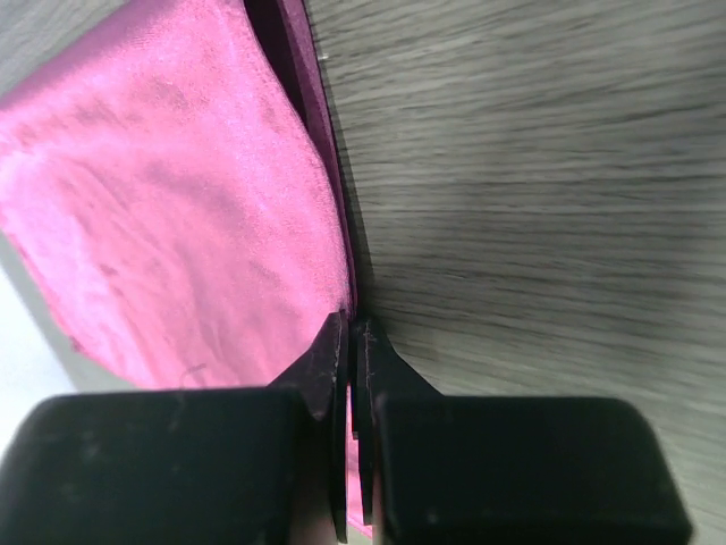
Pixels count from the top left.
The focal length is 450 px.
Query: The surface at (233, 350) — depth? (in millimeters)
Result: 230 mm
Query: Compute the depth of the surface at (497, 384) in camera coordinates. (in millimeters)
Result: 129 mm
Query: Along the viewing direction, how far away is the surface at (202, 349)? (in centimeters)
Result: 25.4 cm
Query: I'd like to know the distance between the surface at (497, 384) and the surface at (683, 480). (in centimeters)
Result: 4.8 cm
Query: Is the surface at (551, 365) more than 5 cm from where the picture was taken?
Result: yes
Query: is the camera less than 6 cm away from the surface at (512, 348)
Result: no
